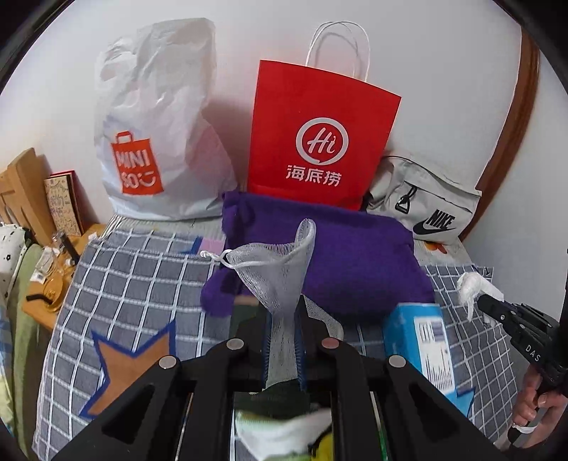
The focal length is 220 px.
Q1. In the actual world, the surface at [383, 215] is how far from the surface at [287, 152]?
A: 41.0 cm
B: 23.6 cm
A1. B

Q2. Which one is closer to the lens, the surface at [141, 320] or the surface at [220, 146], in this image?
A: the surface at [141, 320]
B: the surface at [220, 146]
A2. A

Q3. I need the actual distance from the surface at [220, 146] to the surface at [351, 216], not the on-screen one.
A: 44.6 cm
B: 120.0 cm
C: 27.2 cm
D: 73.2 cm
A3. C

